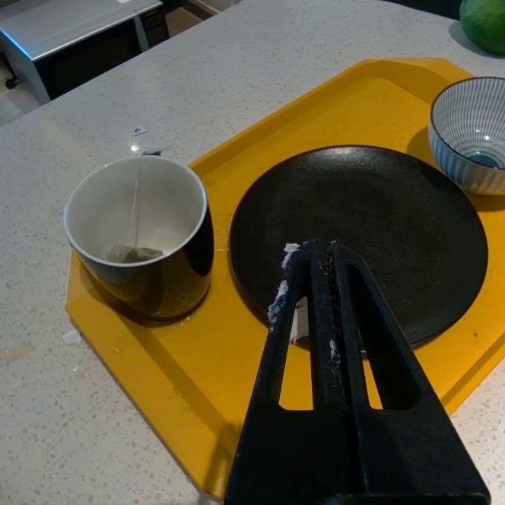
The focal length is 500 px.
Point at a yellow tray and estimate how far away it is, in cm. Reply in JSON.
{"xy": [182, 363], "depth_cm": 36.0}
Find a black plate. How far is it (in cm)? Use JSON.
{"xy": [360, 196], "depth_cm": 43.7}
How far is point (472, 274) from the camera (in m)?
0.39
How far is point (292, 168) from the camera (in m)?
0.44
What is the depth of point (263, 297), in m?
0.37
